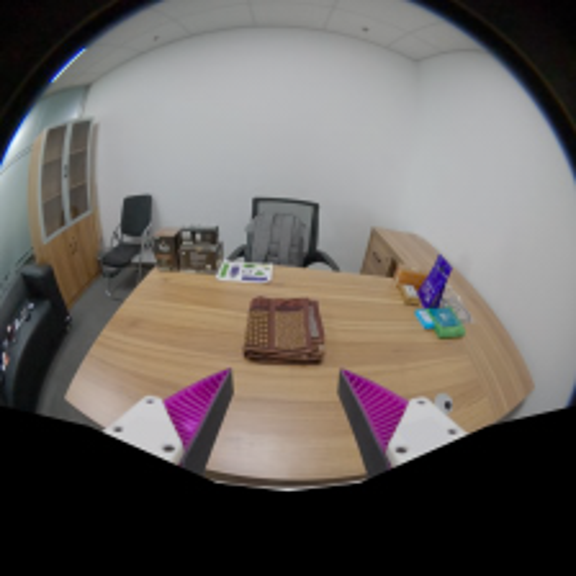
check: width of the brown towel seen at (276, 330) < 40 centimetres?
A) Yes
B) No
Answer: A
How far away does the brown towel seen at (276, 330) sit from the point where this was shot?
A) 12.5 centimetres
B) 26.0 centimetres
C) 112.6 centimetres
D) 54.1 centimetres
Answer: D
